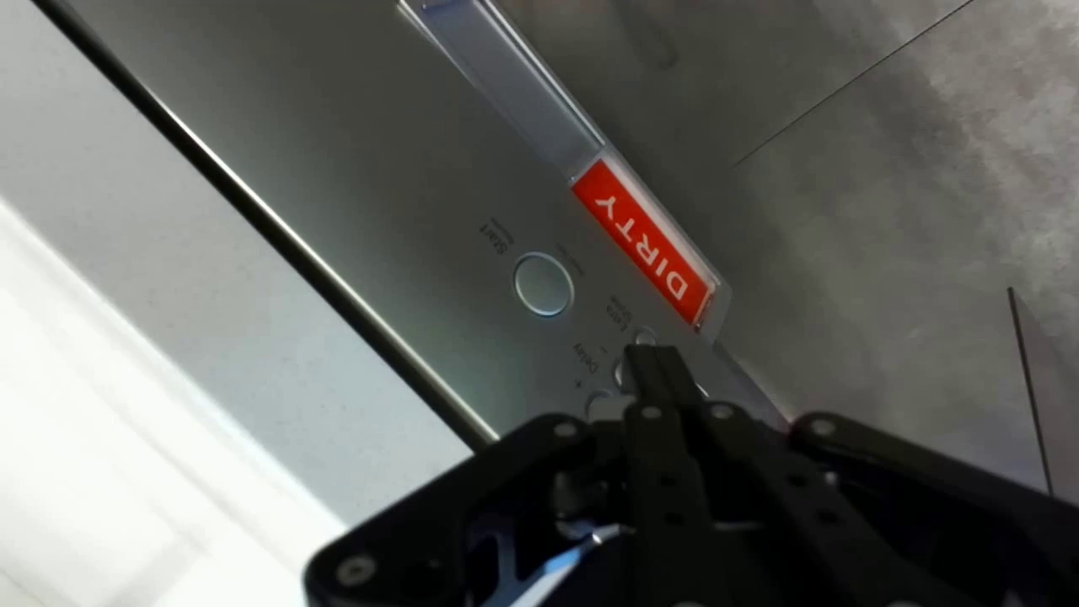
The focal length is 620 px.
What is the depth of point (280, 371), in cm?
14.6
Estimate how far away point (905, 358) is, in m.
0.936
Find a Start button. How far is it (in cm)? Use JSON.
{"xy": [544, 284], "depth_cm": 20.1}
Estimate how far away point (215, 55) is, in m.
0.169
